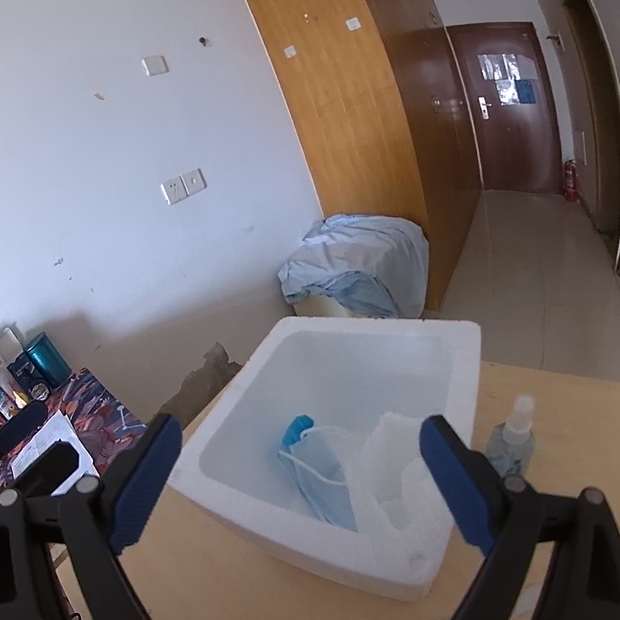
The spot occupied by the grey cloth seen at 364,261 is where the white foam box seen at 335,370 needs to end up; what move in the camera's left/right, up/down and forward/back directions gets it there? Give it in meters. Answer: right by 0.227 metres, up by 0.305 metres, forward by 0.977 metres
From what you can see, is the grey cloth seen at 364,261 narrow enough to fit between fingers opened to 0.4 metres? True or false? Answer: false
